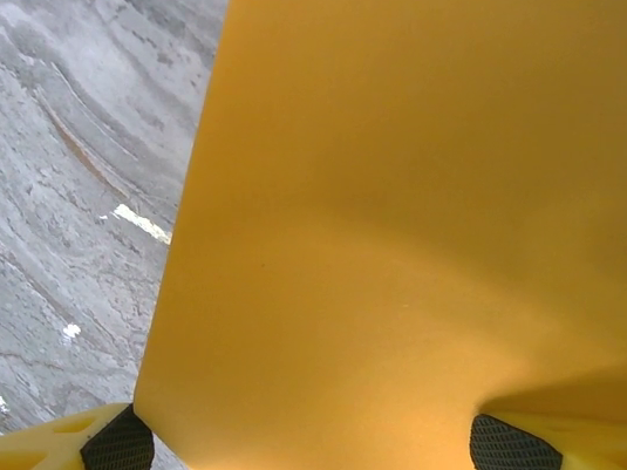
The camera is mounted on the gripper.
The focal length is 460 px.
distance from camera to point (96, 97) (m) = 0.09
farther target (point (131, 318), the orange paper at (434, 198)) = point (131, 318)
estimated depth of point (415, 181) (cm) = 7
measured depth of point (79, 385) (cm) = 15
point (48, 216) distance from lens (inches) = 5
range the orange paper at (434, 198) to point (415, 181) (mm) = 4
